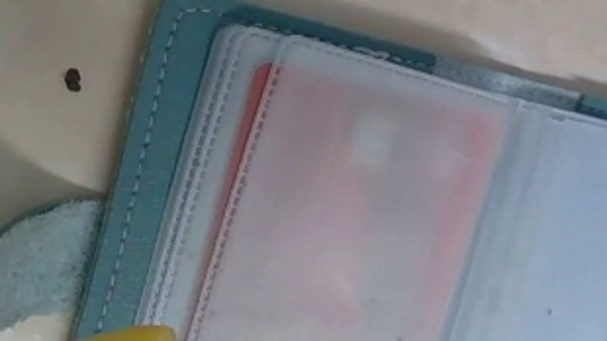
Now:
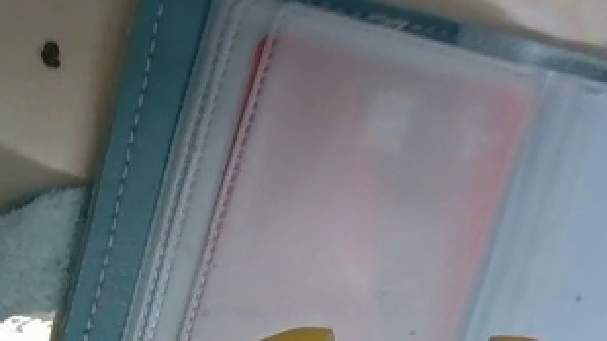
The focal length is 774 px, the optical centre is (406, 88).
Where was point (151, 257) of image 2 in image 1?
[158, 263]
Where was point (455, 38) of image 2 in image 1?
[432, 68]
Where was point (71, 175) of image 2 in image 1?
[88, 188]
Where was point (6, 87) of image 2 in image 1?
[33, 108]
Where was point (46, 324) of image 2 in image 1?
[60, 325]
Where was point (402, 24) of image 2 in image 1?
[384, 56]
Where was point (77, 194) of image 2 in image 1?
[93, 206]
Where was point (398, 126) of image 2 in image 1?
[381, 147]
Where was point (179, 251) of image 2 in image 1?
[183, 258]
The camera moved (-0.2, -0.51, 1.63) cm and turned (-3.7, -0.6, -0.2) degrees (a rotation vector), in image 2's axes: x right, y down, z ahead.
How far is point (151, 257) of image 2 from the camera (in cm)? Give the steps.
In image 1: (158, 263)
Lens distortion: small
Without the rotation = (158, 263) rotated by (3.7, 0.6, 0.2) degrees = (169, 210)
Parallax in y = 210 - 257 = -47 px
Pixels from centre = 210 - 88 = 122 px
Depth = (focal length × move down - pixels from centre × move ahead) / parallax = (774 × (-0.51) - 122 × 1.63) / (-47) = (-394.74 - 198.86) / (-47) = -593.6 / (-47) = 12.6 cm
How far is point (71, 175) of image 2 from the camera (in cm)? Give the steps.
In image 1: (88, 188)
Lens distortion: small
Without the rotation = (88, 188) rotated by (3.7, 0.6, 0.2) degrees = (99, 136)
Parallax in y = 136 - 175 = -39 px
Pixels from centre = 136 - 88 = 48 px
Depth = (focal length × move down - pixels from centre × move ahead) / parallax = (774 × (-0.51) - 48 × 1.63) / (-39) = (-394.74 - 78.24) / (-39) = -472.98 / (-39) = 12.1 cm
